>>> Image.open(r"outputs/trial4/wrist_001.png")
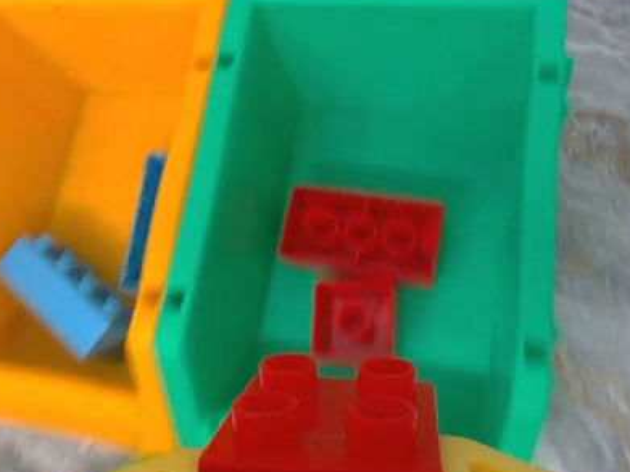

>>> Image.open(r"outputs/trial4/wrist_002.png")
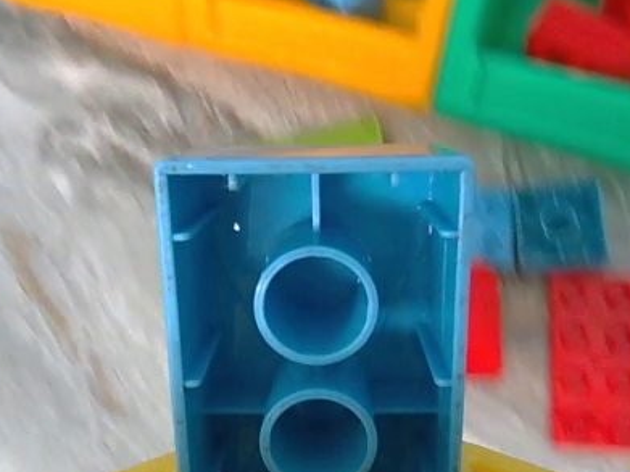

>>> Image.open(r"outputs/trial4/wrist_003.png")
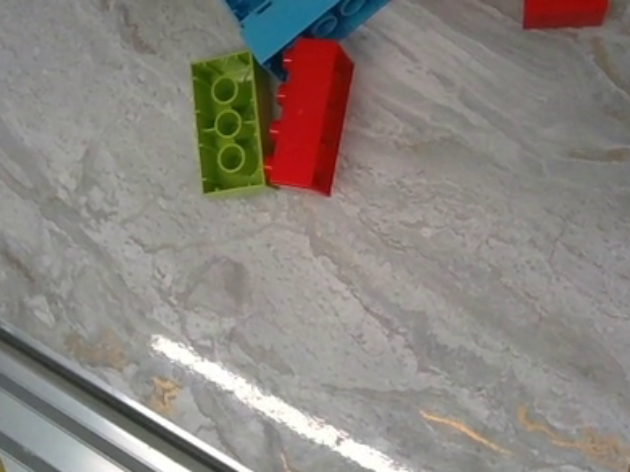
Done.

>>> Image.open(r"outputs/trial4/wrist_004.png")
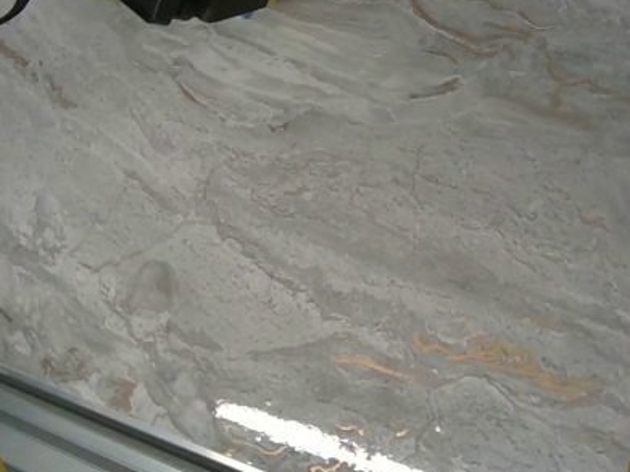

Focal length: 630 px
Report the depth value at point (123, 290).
35.3cm.
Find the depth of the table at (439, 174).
28.5cm.
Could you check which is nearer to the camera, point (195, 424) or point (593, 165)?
Point (593, 165).
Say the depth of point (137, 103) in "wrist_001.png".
32.2cm.
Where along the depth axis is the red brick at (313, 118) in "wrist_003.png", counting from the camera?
26.6cm.
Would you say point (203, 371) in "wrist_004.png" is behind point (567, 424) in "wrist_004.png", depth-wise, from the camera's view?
Yes.
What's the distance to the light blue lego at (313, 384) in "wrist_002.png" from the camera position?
7.1cm.
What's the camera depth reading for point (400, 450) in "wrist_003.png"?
27.9cm.
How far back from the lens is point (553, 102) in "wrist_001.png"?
19.8cm.
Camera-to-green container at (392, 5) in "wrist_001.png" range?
22.1cm.
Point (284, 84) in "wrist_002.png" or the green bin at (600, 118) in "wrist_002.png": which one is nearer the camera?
The green bin at (600, 118) in "wrist_002.png".
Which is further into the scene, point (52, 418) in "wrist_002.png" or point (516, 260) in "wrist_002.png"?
Point (52, 418) in "wrist_002.png".
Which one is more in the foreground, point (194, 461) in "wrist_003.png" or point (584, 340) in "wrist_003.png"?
Point (584, 340) in "wrist_003.png".
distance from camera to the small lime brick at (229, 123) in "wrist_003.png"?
29.4cm.
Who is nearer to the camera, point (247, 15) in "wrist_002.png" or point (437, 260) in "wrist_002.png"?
Point (437, 260) in "wrist_002.png".
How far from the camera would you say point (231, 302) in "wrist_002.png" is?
8.2cm.
